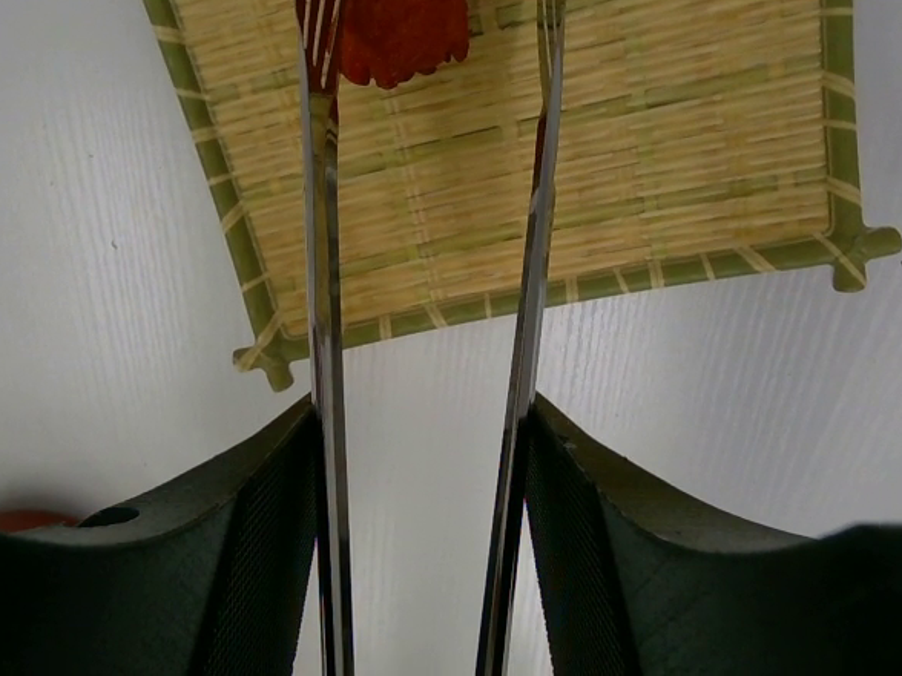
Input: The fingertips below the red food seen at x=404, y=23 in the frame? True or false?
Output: True
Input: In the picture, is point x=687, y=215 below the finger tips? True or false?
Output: False
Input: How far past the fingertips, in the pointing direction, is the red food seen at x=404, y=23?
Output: 9 cm
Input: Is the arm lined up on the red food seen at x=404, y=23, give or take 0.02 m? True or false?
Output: False
